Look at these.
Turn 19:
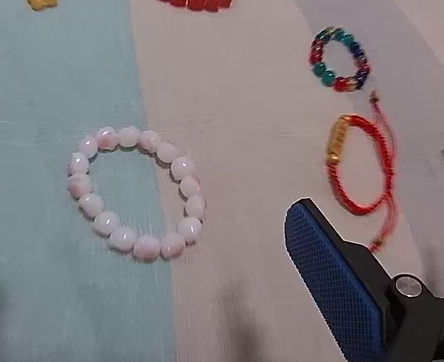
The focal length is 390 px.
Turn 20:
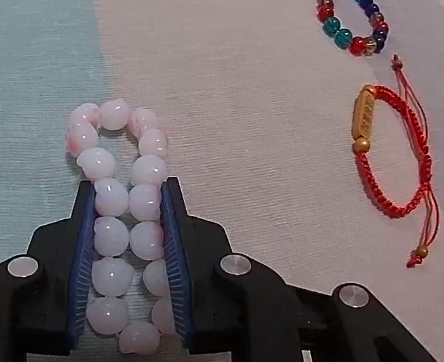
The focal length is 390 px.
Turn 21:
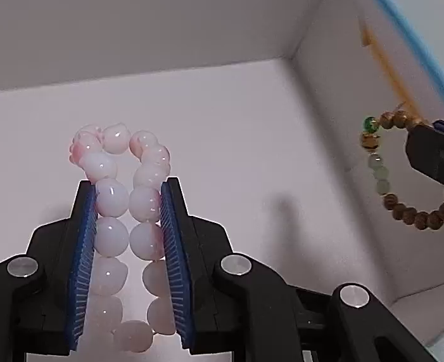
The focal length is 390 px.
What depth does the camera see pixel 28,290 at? Around 69 millimetres.
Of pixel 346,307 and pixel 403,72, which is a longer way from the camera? Pixel 403,72 is further away.
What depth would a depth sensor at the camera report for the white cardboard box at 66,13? Estimated at 204 millimetres.
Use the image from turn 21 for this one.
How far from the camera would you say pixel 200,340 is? That's 69 millimetres.
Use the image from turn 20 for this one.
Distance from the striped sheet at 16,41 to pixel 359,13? Around 209 millimetres.
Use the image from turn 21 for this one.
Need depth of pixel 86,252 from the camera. It's about 89 millimetres away.
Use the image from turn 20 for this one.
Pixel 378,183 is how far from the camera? Close to 172 millimetres.
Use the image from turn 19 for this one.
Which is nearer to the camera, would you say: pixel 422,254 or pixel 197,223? Pixel 197,223 is closer to the camera.
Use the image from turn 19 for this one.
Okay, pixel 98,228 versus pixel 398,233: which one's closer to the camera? Pixel 98,228.
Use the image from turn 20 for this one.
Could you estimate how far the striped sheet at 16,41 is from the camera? About 144 millimetres from the camera.
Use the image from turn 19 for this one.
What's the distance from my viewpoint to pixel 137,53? I'd say 239 millimetres.
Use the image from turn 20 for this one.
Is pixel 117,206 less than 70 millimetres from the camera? No
